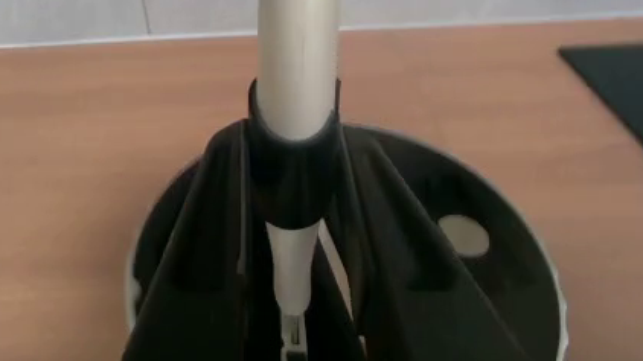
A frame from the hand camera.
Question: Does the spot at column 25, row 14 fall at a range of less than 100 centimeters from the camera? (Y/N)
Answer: Y

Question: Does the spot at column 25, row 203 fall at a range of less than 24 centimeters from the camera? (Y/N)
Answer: N

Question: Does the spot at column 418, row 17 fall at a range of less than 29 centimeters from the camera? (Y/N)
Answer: N

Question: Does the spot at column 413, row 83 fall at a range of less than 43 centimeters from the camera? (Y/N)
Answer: N

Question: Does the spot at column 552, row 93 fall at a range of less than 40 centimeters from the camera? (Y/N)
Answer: N

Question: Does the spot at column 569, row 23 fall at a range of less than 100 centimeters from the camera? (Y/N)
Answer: Y

